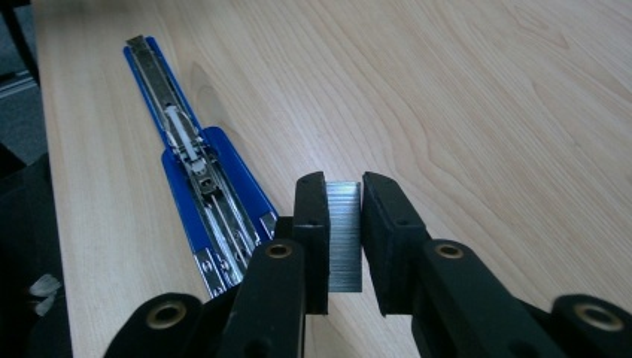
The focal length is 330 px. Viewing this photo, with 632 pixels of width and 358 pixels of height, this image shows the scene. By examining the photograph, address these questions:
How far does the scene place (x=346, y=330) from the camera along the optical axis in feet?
0.591

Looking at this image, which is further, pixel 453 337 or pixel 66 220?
pixel 66 220

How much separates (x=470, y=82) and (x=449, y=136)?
0.055 metres

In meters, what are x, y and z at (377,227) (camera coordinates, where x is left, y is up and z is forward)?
(-0.016, -0.012, 0.082)

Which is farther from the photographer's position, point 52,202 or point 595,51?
point 52,202

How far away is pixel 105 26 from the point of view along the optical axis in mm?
310

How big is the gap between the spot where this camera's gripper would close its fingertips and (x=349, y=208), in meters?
0.016

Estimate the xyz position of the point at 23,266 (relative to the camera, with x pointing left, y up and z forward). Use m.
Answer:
(0.259, -0.078, 0.286)

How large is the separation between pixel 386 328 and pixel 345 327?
0.023 meters

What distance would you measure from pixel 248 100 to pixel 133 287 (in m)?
0.154

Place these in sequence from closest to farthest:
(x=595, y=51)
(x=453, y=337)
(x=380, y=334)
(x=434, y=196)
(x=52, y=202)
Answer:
1. (x=453, y=337)
2. (x=380, y=334)
3. (x=434, y=196)
4. (x=595, y=51)
5. (x=52, y=202)

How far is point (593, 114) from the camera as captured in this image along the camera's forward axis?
0.763 feet

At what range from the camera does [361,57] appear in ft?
0.892

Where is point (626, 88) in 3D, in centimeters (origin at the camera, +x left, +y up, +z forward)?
(-23.2, 6.7, 24.0)

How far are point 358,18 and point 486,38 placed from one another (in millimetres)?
111

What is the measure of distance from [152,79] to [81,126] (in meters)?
0.084

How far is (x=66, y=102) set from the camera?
271 mm

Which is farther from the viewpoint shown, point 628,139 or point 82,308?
point 628,139

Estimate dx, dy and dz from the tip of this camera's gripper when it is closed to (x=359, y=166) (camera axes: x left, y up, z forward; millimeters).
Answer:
(-22, 15, 113)

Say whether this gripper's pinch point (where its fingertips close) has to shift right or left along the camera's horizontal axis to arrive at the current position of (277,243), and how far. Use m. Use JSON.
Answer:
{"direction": "left", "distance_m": 0.017}

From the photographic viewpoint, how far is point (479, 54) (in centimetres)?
26.5

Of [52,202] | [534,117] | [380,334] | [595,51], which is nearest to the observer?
[380,334]

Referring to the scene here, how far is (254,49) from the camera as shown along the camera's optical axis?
0.929ft

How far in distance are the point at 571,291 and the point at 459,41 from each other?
204 mm

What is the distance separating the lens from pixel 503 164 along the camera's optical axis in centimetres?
22.0

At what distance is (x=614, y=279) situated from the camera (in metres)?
0.183

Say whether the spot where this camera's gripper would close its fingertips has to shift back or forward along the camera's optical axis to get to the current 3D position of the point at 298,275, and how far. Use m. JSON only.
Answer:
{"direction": "back", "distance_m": 0.050}
